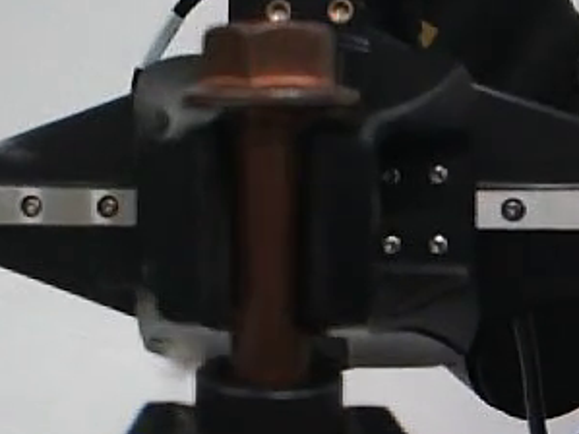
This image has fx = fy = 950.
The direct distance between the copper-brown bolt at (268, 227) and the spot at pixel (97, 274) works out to 8.3 cm.
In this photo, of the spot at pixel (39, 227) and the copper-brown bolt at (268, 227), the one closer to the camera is the copper-brown bolt at (268, 227).
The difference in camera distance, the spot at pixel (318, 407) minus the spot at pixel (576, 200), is -6.7 cm.
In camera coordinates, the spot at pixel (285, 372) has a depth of 10.3 cm.
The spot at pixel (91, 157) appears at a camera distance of 17.4 cm.
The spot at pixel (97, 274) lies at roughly 17.5 cm from the camera.
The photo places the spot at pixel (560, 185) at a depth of 17.2 cm.
